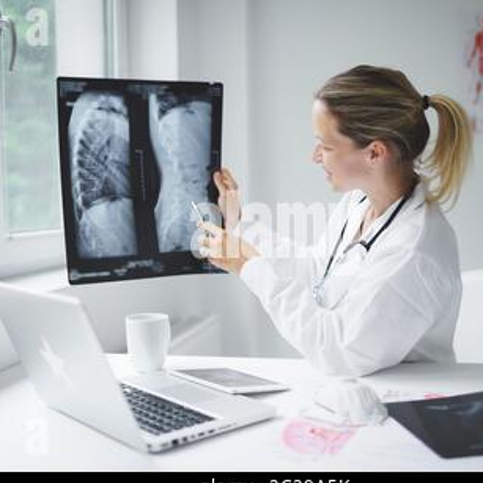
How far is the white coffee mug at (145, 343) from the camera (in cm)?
133.7
